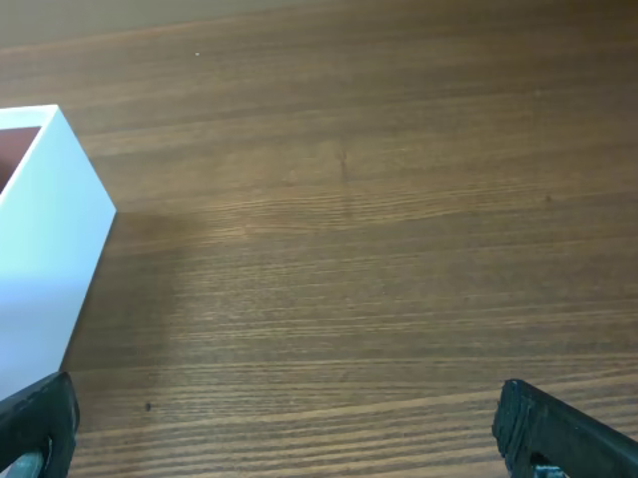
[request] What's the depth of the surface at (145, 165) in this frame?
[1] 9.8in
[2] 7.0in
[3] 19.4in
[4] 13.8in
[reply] 4
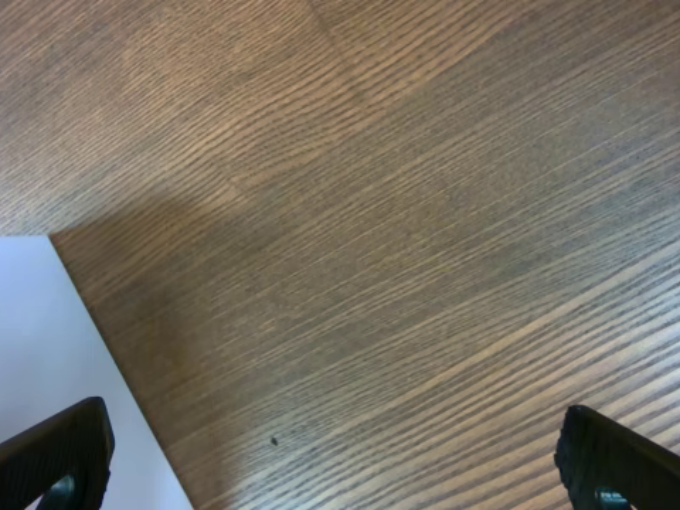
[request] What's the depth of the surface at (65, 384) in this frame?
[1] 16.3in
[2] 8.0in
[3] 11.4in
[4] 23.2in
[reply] 2
